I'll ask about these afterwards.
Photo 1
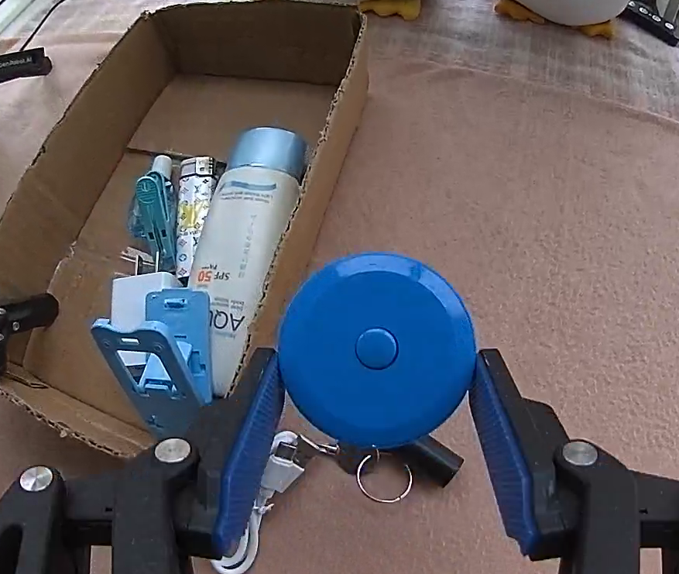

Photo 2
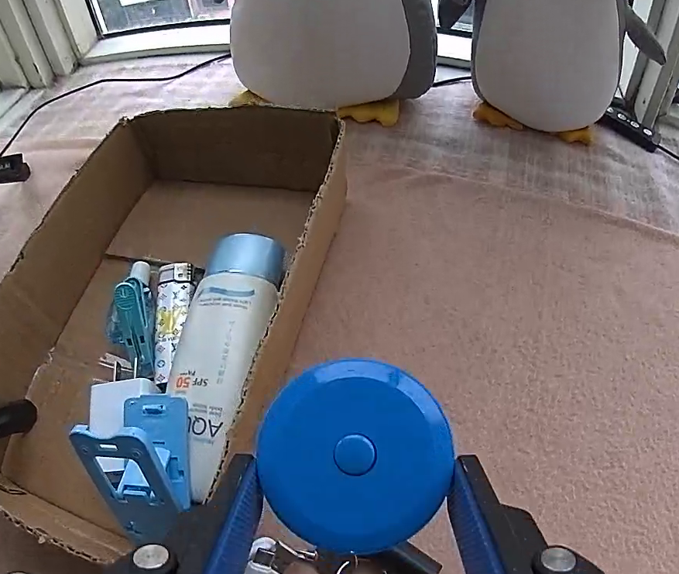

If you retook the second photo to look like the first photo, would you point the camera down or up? down
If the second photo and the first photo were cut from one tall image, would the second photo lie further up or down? up
